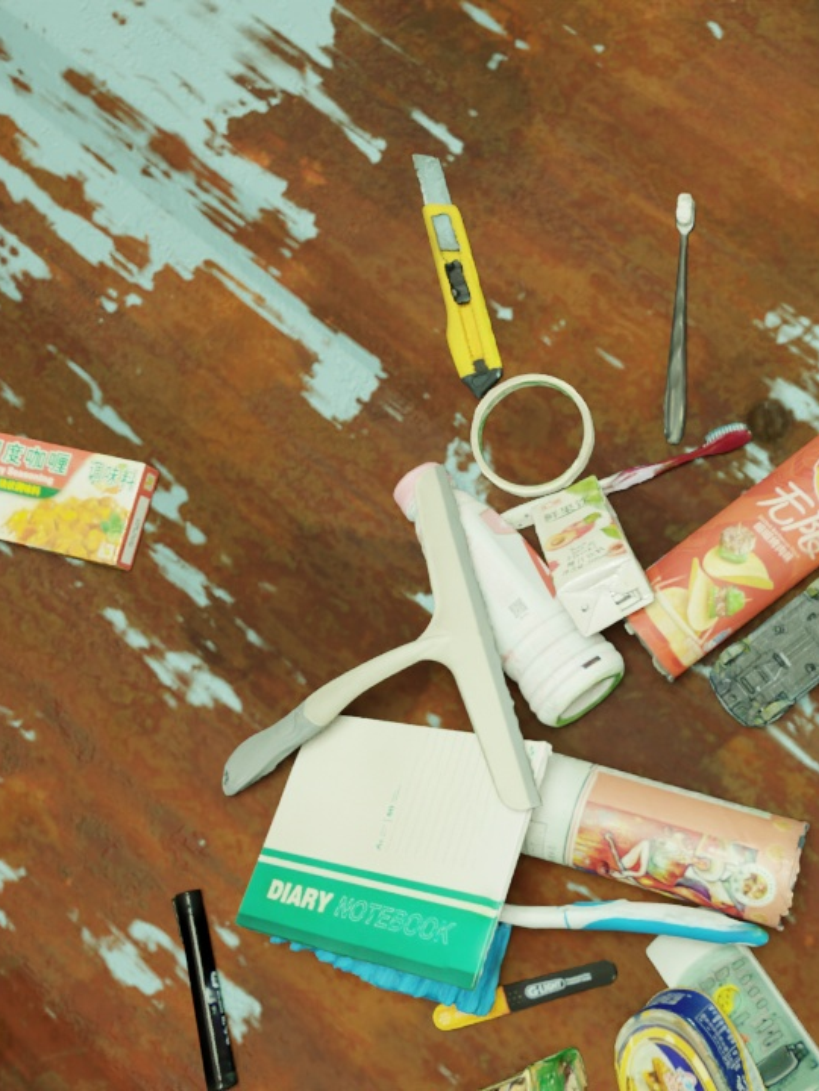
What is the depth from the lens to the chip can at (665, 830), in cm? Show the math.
Edge pixels: (536, 810), (797, 882)
True size across the view: about 17.1 cm
Size in pixels = sqrt((797 - 536)^2 + (882 - 810)^2) = 271 px
Focal length: about 1390 px
Depth = focal length * true size / size in pixels = 1390 * 17.1 / 271 = 87.7 cm
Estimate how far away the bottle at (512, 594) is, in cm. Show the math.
Edge pixels: (411, 470), (591, 710)
True size across the view: about 20.0 cm
Size in pixels = sqrt((591 - 411)^2 + (710 - 470)^2) = 300 px
Depth = focal length * true size / size in pixels = 1390 * 20.0 / 300 = 92.7 cm
